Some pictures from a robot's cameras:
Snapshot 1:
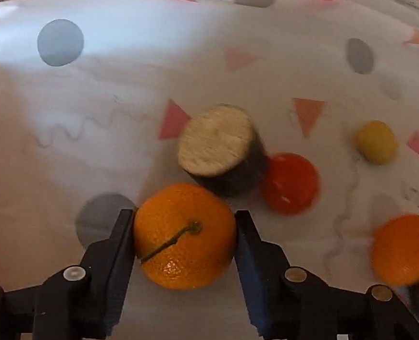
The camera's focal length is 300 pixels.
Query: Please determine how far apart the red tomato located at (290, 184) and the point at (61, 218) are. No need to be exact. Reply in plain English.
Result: In the real scene, the red tomato located at (290, 184) and the point at (61, 218) are separated by 11 centimetres, point to point.
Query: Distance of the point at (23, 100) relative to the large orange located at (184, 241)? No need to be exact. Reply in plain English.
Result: The Euclidean distance from the large orange located at (184, 241) to the point at (23, 100) measures 13 centimetres.
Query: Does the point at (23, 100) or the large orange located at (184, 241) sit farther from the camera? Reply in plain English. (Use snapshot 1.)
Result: Of the point at (23, 100) and the large orange located at (184, 241), the more remote from the camera is the point at (23, 100).
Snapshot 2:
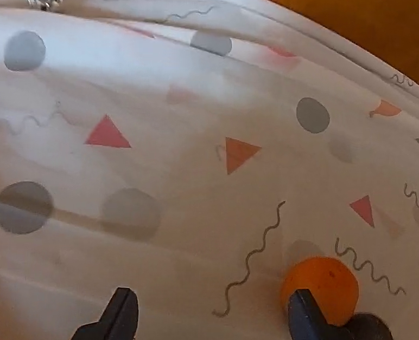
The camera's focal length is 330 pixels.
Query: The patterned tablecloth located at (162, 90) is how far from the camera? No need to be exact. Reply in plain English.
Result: From where the picture was taken, the patterned tablecloth located at (162, 90) is about 22 centimetres away.
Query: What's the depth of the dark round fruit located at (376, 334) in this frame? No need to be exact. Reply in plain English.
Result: The dark round fruit located at (376, 334) is at a depth of 14 centimetres.
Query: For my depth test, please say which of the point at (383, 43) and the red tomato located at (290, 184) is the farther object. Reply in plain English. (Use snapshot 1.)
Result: Comparing how far the point at (383, 43) and the red tomato located at (290, 184) are from the camera, the farther is the point at (383, 43).
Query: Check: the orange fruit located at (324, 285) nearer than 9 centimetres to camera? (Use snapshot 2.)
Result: No
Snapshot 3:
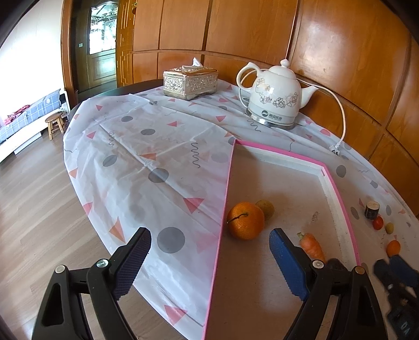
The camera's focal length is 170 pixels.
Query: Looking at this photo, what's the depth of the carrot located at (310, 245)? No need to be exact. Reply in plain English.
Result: The distance between the lens and the carrot located at (310, 245) is 15 centimetres.
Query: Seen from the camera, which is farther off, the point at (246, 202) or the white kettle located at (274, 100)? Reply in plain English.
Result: Comparing the point at (246, 202) with the white kettle located at (274, 100), the object at greater depth is the white kettle located at (274, 100).
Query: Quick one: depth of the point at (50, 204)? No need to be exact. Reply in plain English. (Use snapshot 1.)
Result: Looking through the camera, the point at (50, 204) is about 12 centimetres away.
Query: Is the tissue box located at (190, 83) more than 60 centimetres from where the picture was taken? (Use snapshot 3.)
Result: No
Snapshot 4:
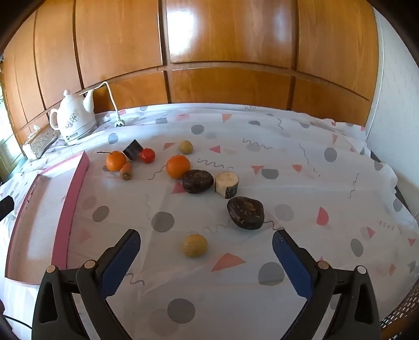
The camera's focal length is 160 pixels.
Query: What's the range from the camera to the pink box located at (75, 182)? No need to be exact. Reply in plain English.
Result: The camera depth at the pink box located at (75, 182) is 23 centimetres.
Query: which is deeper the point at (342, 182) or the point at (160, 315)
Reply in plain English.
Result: Between the point at (342, 182) and the point at (160, 315), the greater distance from the camera belongs to the point at (342, 182).
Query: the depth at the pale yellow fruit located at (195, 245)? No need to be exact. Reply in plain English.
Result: The pale yellow fruit located at (195, 245) sits 16 centimetres from the camera.
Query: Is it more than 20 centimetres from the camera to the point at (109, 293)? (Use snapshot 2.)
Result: No
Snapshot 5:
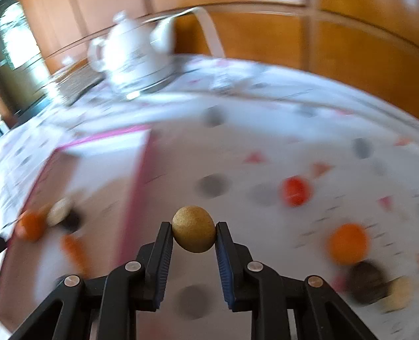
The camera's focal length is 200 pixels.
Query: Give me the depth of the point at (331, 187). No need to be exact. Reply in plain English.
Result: Seen from the camera, the point at (331, 187) lies at a depth of 20 centimetres.
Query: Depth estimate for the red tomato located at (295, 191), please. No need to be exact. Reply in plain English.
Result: The red tomato located at (295, 191) appears at a camera distance of 19 centimetres.
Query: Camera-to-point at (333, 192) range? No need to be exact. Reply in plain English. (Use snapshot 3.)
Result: The camera is separated from the point at (333, 192) by 22 centimetres.
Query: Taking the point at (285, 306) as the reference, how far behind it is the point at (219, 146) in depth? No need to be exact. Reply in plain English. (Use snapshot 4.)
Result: Along the viewing axis, the point at (219, 146) lies beyond the point at (285, 306) by 22 centimetres.
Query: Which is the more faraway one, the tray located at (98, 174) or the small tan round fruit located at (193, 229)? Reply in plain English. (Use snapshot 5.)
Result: Between the tray located at (98, 174) and the small tan round fruit located at (193, 229), the object deeper in the scene is the tray.
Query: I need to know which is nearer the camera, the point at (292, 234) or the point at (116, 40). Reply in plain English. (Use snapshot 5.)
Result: Of the point at (116, 40) and the point at (292, 234), the one nearer the lens is the point at (292, 234).
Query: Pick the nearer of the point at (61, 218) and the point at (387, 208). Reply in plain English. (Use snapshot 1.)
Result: Of the point at (61, 218) and the point at (387, 208), the one in front from the camera's view is the point at (61, 218).
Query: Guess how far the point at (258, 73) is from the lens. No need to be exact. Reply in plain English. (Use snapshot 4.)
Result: The camera is separated from the point at (258, 73) by 38 centimetres.
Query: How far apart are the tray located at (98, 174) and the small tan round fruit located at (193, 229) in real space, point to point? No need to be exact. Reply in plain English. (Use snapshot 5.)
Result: The vector from the tray located at (98, 174) to the small tan round fruit located at (193, 229) has a length of 21 centimetres.
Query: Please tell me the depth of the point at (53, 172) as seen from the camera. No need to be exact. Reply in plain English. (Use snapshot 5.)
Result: Measured from the camera, the point at (53, 172) is 27 centimetres away.
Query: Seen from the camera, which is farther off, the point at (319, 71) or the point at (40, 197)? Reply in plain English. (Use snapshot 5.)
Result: Comparing the point at (319, 71) with the point at (40, 197), the object at greater depth is the point at (319, 71).
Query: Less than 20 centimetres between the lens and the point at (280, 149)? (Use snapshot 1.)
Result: Yes
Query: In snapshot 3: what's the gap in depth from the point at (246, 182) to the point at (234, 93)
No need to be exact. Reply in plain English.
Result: With the point at (246, 182) set to zero depth, the point at (234, 93) sits at 34 centimetres.
